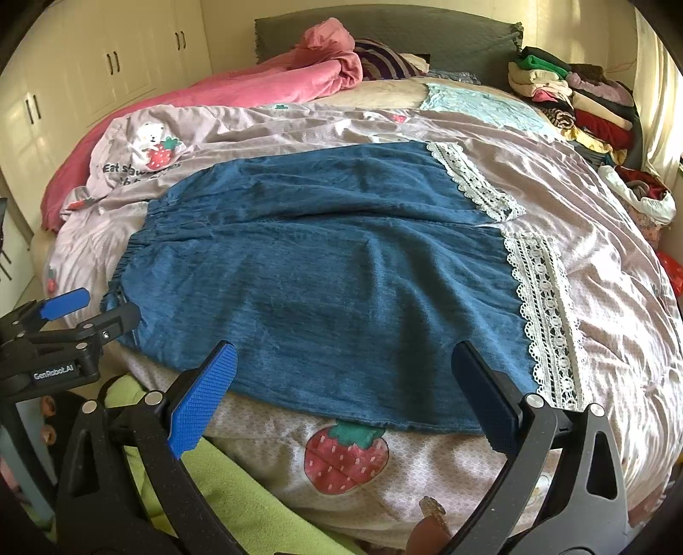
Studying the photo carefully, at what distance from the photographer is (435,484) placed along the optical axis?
122 mm

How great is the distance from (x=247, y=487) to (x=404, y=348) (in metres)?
0.16

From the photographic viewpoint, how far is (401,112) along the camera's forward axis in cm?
59.5

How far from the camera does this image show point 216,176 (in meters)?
0.34

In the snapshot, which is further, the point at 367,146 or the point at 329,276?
the point at 367,146

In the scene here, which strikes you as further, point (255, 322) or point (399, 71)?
point (399, 71)

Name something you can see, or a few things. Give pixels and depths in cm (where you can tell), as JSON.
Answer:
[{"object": "pants", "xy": [333, 273], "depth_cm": 22.1}, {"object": "lilac strawberry quilt", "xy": [619, 299]}]

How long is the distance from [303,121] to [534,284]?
1.675 feet

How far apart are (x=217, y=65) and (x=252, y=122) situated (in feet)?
8.46

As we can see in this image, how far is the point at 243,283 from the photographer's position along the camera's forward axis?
226mm

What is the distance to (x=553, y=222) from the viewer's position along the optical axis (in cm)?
26.1

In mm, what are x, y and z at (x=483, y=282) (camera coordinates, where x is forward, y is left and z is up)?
(203, -122, -9)

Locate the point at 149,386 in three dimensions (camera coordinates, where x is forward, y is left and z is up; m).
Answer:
(0.192, 0.191, -0.113)

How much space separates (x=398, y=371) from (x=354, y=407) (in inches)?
1.52

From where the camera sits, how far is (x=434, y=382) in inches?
6.16

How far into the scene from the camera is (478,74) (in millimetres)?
1296

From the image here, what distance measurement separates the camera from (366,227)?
0.860ft
